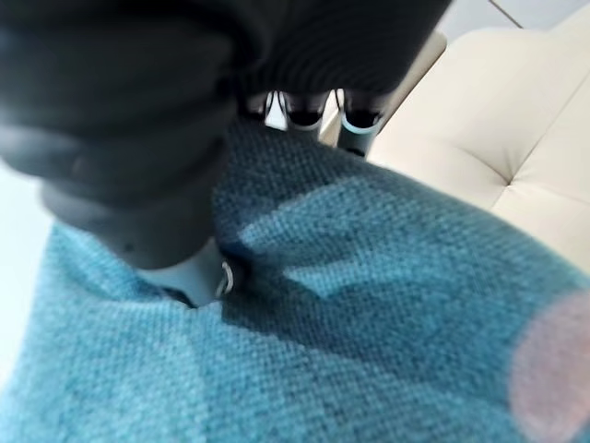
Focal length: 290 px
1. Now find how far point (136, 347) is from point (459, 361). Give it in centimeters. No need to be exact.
10
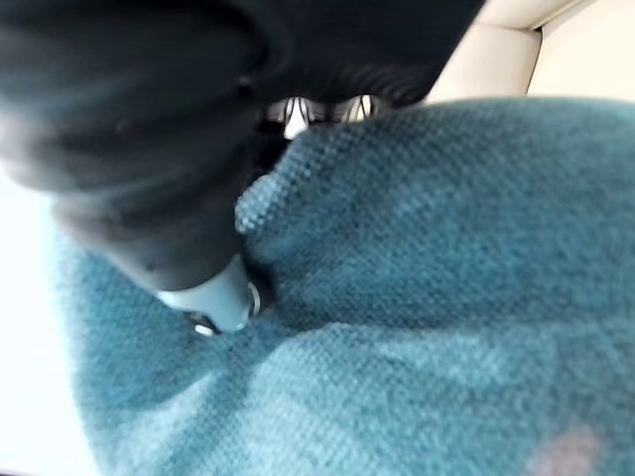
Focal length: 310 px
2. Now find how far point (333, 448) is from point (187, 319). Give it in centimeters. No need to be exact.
5
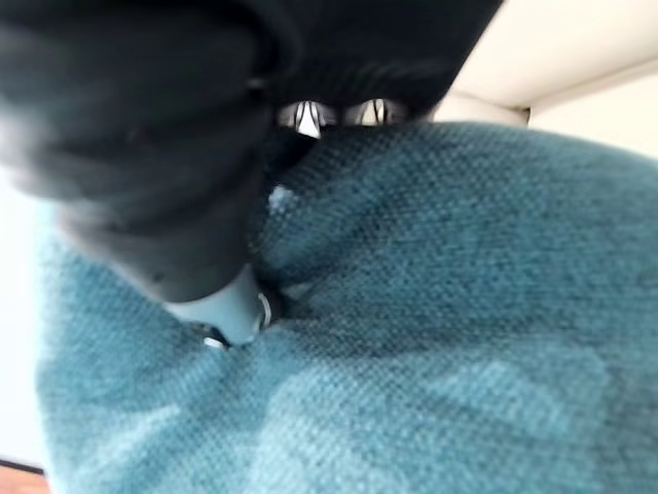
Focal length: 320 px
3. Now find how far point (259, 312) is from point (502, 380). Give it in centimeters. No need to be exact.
6
